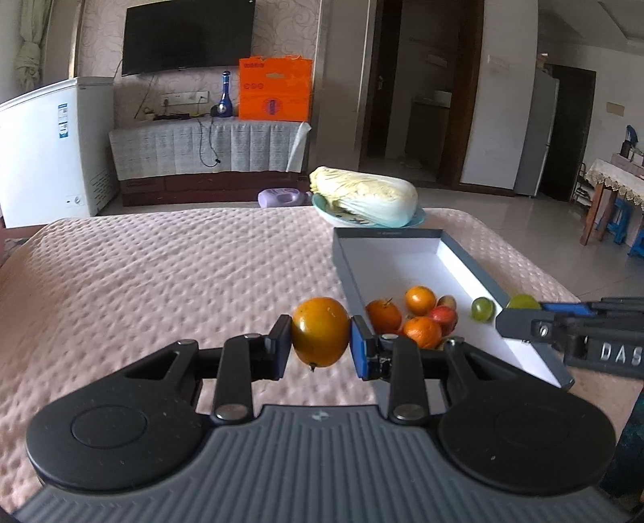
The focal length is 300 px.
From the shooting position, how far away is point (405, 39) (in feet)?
9.042

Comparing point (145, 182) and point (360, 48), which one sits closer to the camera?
point (145, 182)

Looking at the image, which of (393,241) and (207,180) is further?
(207,180)

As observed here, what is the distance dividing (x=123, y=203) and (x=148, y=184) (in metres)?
0.235

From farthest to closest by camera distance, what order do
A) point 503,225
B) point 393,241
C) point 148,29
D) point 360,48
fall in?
point 503,225 > point 360,48 > point 148,29 > point 393,241

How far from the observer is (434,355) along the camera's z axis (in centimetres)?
9.4

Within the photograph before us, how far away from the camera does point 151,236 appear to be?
42.5 centimetres

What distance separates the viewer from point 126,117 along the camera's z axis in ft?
5.485

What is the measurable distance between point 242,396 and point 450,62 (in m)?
4.079

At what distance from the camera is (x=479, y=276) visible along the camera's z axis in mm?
342

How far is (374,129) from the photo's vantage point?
3.286 m

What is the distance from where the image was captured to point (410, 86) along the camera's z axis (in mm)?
3091

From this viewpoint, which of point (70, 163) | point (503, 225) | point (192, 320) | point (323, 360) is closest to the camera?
point (323, 360)

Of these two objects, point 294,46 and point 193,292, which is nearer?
point 193,292

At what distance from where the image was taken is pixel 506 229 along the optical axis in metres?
1.966

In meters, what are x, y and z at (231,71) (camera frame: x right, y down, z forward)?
(-0.603, -1.219, 1.690)

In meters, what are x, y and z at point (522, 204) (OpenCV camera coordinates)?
(2.129, -0.509, 2.627)

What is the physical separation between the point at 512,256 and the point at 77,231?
79.8cm

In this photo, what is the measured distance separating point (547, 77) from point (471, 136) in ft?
4.443

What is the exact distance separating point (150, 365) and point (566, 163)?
4.422m

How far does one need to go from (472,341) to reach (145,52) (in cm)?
228.4

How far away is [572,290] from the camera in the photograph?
51.64 inches

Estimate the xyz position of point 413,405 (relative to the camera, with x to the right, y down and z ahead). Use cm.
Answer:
(2.2, 3.6, 6.2)
